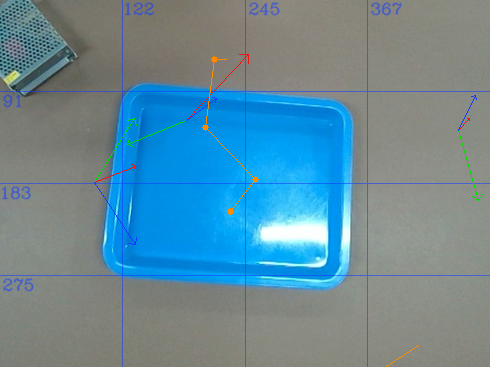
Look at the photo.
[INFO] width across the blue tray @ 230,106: 336 millimeters
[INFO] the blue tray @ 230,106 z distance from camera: 636 millimeters
